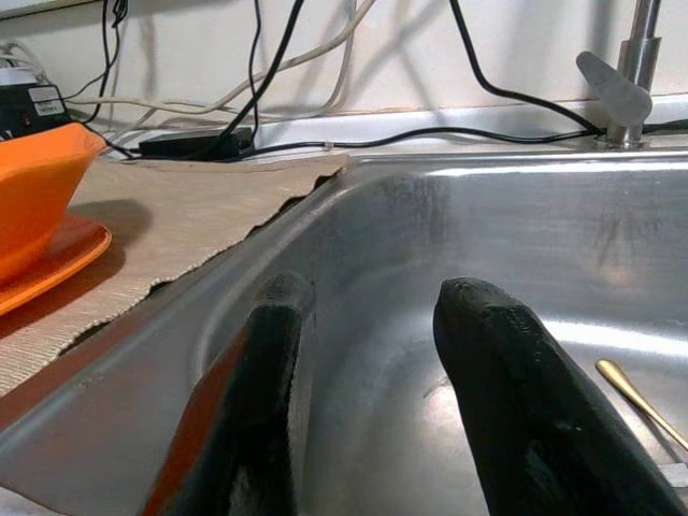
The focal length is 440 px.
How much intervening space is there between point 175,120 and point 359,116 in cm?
25.9

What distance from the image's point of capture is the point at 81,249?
0.742 feet

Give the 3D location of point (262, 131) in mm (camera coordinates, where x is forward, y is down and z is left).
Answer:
(547, -153, 104)

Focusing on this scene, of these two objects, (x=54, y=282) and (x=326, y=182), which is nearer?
(x=54, y=282)

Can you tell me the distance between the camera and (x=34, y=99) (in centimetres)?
56.5

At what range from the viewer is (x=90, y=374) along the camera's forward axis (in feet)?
0.490

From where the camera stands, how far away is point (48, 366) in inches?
6.17

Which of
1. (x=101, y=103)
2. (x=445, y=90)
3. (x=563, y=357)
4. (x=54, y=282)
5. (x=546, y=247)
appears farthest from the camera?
(x=101, y=103)

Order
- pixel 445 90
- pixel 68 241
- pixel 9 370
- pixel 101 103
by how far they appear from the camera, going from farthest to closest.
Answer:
pixel 101 103 > pixel 445 90 > pixel 68 241 > pixel 9 370

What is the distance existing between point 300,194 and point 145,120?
1.280 ft

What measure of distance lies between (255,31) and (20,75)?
326 millimetres

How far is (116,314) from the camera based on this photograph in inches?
7.34

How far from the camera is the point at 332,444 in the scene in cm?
33.1

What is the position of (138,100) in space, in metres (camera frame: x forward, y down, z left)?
(0.589, -0.209, 0.285)

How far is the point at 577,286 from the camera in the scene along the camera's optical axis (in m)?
0.407

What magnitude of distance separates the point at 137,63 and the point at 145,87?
1.21 inches

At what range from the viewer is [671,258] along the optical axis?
372 millimetres

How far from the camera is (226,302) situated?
0.690 feet

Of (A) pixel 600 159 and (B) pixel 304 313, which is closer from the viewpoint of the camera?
(B) pixel 304 313

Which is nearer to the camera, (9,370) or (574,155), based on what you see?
(9,370)

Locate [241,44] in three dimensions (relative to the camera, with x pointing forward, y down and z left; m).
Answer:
(0.517, -0.250, 0.125)

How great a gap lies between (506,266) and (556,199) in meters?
0.077

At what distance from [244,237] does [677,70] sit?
0.434 meters
